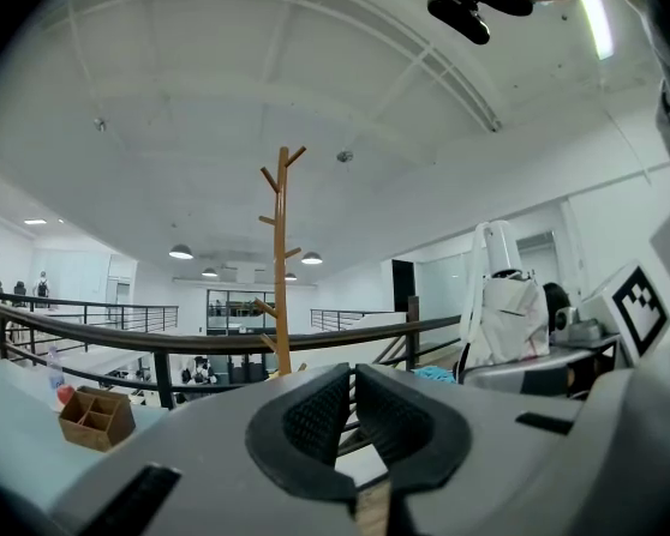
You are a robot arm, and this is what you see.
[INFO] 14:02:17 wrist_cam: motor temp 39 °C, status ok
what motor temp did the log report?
39 °C

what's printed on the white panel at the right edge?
It has a black square marker with a blocky white pattern inside.

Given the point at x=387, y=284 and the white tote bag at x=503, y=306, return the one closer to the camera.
the white tote bag at x=503, y=306

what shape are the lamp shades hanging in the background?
They're dome-shaped, like upside-down bowls.

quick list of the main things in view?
coat rack, railing, white bag, wooden organizer, hanging lamps

